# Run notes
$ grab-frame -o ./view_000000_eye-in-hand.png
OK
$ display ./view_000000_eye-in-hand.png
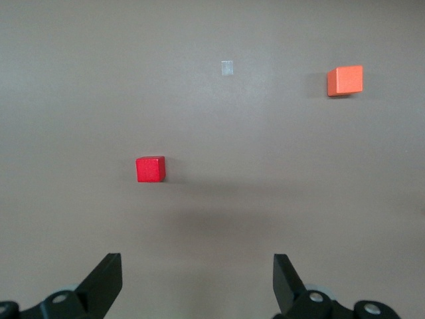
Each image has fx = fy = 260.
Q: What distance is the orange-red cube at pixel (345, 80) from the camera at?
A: I'd estimate 0.502m.
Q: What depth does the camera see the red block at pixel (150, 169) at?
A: The depth is 0.535m.
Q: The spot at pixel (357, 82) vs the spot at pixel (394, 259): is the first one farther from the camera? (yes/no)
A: no
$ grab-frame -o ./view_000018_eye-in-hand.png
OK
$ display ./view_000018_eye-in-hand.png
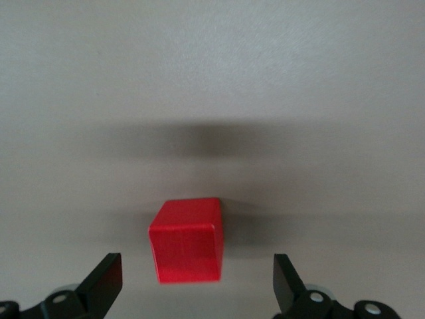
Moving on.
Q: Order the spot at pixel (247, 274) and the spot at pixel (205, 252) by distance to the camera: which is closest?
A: The spot at pixel (205, 252) is the nearer one.
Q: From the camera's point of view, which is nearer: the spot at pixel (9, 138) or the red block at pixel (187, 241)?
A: the red block at pixel (187, 241)
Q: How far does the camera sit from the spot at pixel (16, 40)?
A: Roughly 0.201m from the viewpoint.
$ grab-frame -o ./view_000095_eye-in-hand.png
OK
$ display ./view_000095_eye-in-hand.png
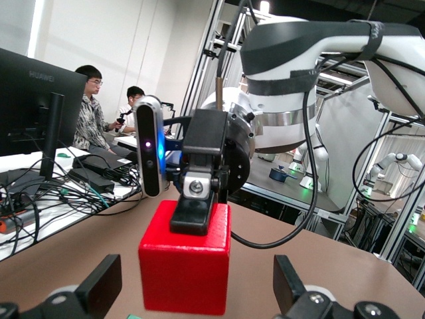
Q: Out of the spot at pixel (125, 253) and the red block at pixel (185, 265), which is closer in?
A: The red block at pixel (185, 265) is in front.
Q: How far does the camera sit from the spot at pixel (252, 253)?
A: Maybe 0.910m.
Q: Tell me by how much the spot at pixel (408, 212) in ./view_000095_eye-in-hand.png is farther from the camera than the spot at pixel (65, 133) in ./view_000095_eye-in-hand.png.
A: I'd say 0.265m.
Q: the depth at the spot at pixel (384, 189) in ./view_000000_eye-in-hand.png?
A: Its depth is about 0.562m.
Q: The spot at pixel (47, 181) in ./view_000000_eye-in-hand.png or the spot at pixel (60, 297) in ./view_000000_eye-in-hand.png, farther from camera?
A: the spot at pixel (47, 181) in ./view_000000_eye-in-hand.png
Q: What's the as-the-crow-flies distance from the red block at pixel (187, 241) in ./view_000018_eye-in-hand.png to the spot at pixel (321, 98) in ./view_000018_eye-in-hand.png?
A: Around 0.147m, point to point.
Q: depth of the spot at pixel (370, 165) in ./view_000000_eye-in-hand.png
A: The depth is 0.557m.
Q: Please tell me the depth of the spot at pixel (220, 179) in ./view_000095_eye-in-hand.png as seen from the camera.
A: Roughly 0.227m.
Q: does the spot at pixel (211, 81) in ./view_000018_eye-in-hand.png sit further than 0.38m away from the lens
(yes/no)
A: no
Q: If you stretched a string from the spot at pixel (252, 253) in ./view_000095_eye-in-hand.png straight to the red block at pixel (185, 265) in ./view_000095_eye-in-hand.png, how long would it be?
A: approx 0.790m
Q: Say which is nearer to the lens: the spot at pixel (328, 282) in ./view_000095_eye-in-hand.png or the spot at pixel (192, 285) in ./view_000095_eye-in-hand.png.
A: Pretty sure it's the spot at pixel (192, 285) in ./view_000095_eye-in-hand.png.
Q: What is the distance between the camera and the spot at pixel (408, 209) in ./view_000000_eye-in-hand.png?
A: 0.565m or so.
